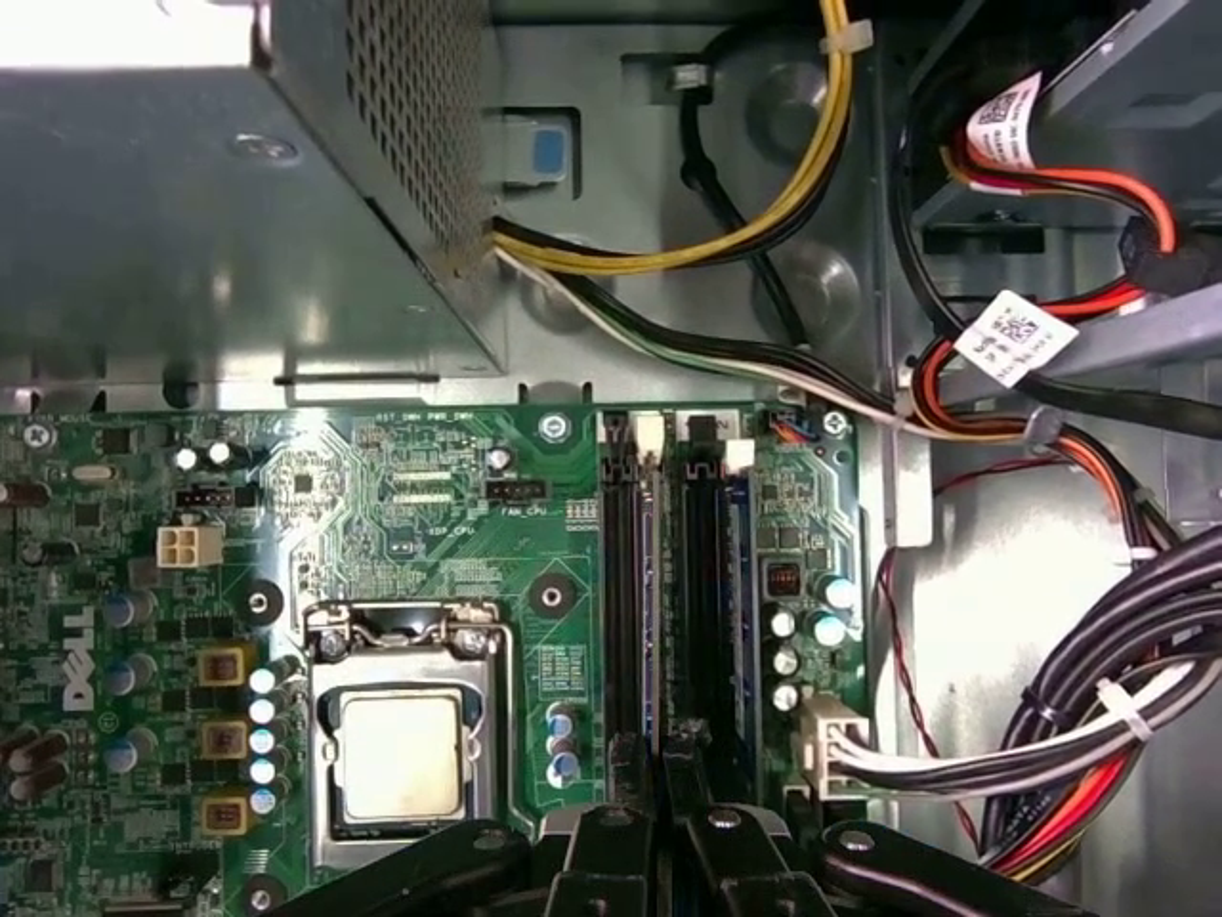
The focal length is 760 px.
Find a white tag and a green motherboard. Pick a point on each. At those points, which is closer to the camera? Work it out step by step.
White tag: pixel (1016, 335), depth ≈ 12.4 cm
Green motherboard: pixel (308, 640), depth ≈ 19.0 cm
Depths: 12.4 < 19.0
Answer: white tag
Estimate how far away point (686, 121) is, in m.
0.209
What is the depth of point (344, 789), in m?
0.187
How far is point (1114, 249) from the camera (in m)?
0.207
